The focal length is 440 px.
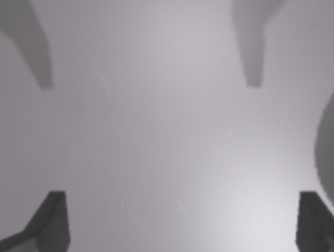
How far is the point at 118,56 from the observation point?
18.2 cm

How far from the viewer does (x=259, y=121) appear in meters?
0.193

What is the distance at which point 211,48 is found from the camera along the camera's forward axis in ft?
0.589

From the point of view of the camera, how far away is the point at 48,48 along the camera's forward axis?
181mm

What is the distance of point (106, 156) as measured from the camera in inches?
7.98

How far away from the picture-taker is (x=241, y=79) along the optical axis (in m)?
0.185

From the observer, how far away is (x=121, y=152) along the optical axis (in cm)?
20.1

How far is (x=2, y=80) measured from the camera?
18.8 centimetres
